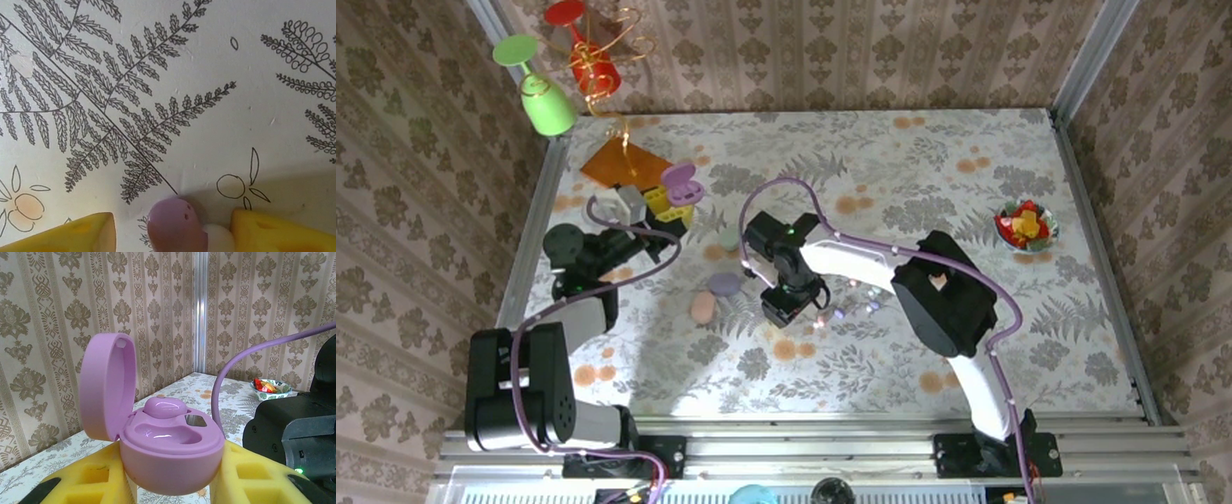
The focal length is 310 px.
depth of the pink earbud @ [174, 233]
8.4 centimetres
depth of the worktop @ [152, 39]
7.6 centimetres
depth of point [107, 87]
8.2 centimetres
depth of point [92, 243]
7.3 centimetres
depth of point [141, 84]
8.1 centimetres
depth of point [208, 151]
8.6 centimetres
